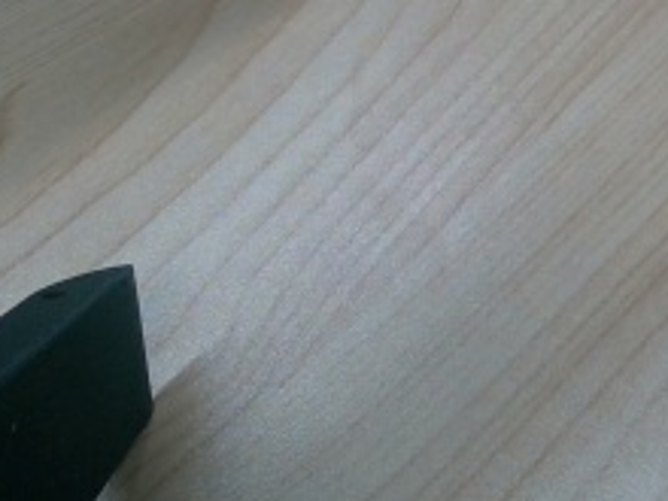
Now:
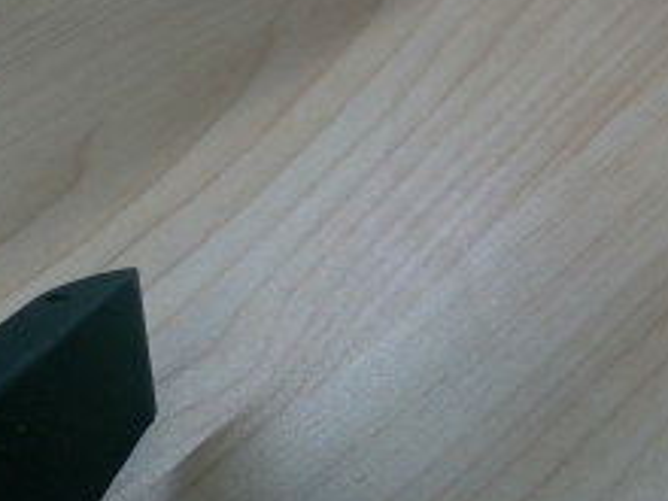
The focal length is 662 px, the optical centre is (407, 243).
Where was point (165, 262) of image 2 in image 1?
[109, 242]
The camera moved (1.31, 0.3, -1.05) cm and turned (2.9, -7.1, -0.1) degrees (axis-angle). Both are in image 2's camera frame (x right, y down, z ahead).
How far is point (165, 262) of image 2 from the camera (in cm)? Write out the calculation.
Same point in image 1: (109, 242)
Lens distortion: small
Without the rotation = (109, 242) rotated by (-2.9, 7.1, 0.1) degrees = (203, 274)
Disparity in x = 203 - 165 = 38 px
Pixels from centre = 203 - 407 = -204 px
Depth = (focal length * move right - pixels from centre * move ahead) / disparity = (662 * 1.31 - (-204) * (-1.05)) / 38 = (867.22 - 214.2) / 38 = 653.02 / 38 = 17.2 cm
